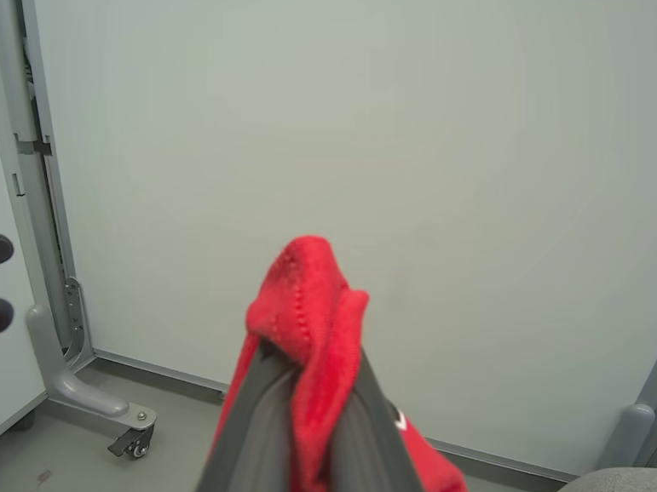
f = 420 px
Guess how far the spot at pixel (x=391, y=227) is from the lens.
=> Roughly 60.1 centimeters.
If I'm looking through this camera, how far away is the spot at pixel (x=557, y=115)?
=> Roughly 51.4 centimeters.
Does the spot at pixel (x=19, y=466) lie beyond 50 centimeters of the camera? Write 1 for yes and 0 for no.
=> 1
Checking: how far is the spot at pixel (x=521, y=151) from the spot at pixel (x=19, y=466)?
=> About 91.0 centimeters, straight-line.
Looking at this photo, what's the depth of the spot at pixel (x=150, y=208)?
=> 67.6 centimeters or so.
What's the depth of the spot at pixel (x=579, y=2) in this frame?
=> 47.1 centimeters or so.
